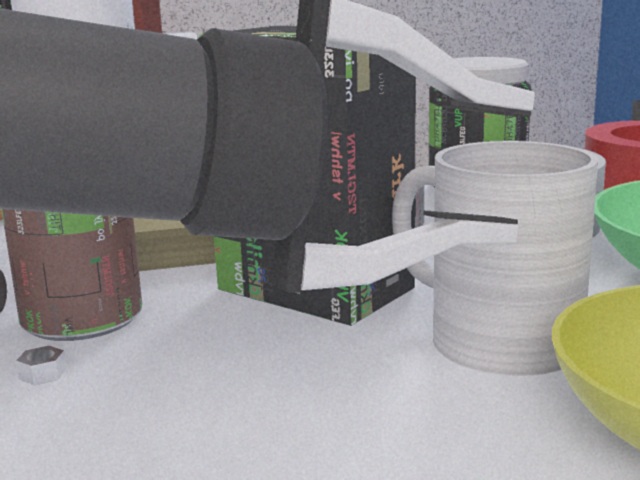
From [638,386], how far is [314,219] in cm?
17.6

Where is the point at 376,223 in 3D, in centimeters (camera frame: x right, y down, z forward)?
(3.0, -0.9, 44.2)

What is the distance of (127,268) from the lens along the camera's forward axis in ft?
1.44

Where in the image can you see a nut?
[41, 365]

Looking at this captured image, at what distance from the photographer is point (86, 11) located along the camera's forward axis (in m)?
0.52

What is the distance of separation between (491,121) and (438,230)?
35.5 centimetres

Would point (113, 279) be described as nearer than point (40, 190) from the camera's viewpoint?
No

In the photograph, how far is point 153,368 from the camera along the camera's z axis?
400mm

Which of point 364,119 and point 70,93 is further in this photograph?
point 364,119

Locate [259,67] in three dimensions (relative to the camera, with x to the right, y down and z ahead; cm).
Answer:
(-1.9, -5.4, 25.8)

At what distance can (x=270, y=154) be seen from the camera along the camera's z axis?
0.26 metres

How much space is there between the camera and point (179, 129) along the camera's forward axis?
0.813 ft

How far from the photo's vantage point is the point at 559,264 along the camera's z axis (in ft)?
1.21

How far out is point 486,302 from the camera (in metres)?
0.38

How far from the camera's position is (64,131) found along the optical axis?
0.24 m

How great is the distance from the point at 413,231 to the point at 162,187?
106 mm

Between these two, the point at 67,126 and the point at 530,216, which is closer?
the point at 67,126

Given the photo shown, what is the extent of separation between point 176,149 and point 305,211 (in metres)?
0.05
